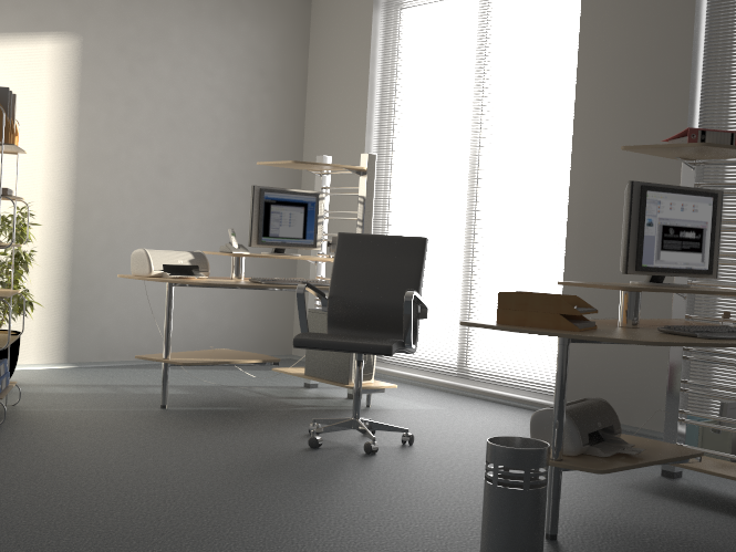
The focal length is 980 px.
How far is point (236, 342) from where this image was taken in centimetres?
787

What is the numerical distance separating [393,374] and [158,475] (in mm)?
3382

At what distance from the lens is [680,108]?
546 centimetres

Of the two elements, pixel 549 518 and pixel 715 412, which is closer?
pixel 549 518

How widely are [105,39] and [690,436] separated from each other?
15.6 ft

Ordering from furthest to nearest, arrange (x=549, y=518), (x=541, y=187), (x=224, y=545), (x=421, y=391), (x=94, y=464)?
(x=421, y=391) > (x=541, y=187) > (x=94, y=464) > (x=549, y=518) > (x=224, y=545)

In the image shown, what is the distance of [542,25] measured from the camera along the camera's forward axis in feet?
20.7

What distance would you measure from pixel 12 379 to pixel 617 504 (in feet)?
13.2

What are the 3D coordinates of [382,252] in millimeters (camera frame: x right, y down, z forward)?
(75, -121, 5111)

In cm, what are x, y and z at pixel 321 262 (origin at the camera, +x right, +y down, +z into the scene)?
(-31, -9, 660)

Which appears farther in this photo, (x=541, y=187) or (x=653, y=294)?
(x=541, y=187)

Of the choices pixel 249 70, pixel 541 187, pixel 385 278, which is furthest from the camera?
pixel 249 70

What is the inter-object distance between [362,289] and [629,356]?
5.61 ft

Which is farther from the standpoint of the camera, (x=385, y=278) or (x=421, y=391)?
(x=421, y=391)

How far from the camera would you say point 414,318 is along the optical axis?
498 cm

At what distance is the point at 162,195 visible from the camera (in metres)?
7.37

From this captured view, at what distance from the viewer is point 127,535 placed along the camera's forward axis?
126 inches

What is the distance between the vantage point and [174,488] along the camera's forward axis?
3.83m

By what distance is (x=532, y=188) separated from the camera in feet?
21.3

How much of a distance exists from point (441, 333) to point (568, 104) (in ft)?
6.07

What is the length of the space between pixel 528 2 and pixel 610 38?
93 cm

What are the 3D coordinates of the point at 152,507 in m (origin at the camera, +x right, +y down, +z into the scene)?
(-0.78, 0.83, 3.56)

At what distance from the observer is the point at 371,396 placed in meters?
5.98
